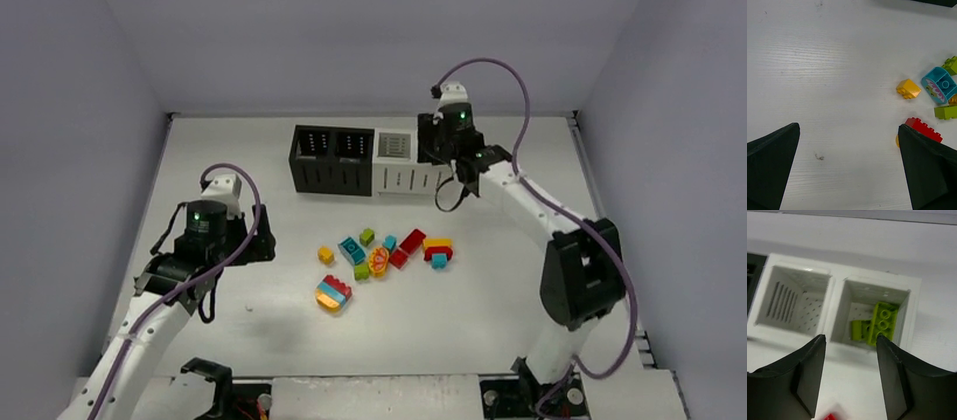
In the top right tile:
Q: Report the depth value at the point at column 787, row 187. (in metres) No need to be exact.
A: 0.29 m
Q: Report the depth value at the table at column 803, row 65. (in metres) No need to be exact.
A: 0.30 m
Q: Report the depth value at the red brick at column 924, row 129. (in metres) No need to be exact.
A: 0.30 m
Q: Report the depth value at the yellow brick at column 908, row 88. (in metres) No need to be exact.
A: 0.29 m
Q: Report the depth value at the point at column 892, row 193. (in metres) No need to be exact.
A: 0.32 m
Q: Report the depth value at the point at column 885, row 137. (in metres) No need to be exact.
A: 0.32 m
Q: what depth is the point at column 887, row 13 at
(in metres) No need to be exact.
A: 0.32 m
